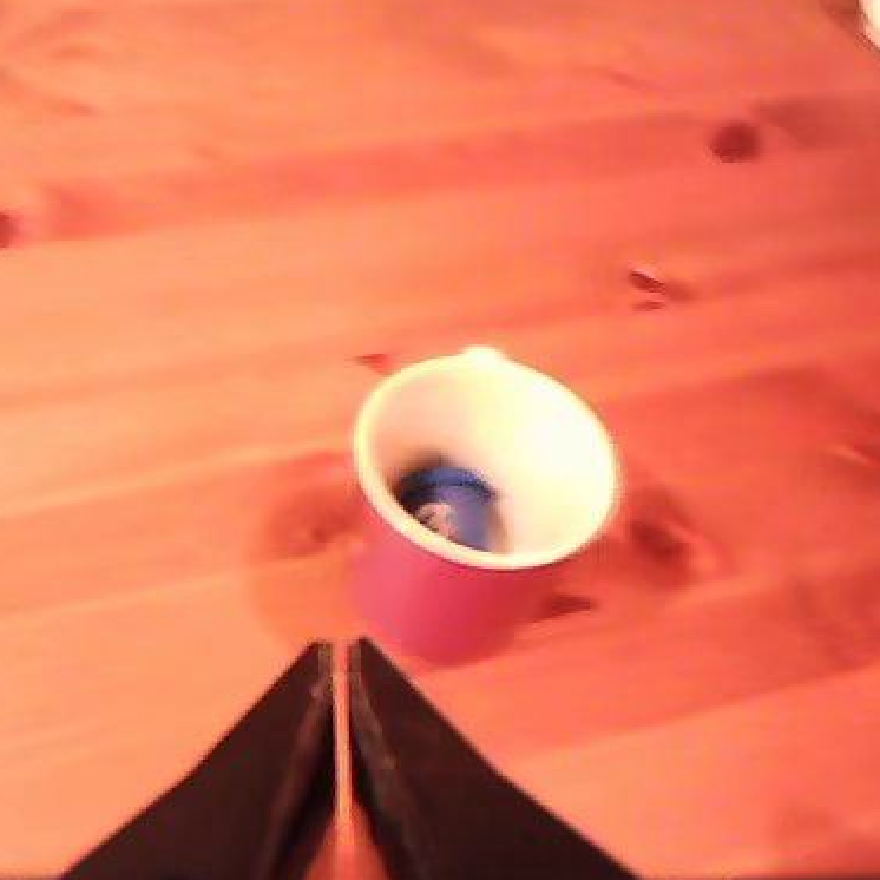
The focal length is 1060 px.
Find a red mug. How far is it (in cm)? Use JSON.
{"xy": [477, 503], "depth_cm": 38.5}
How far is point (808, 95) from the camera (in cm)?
64.8
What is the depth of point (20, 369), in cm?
45.0
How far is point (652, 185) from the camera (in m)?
0.576
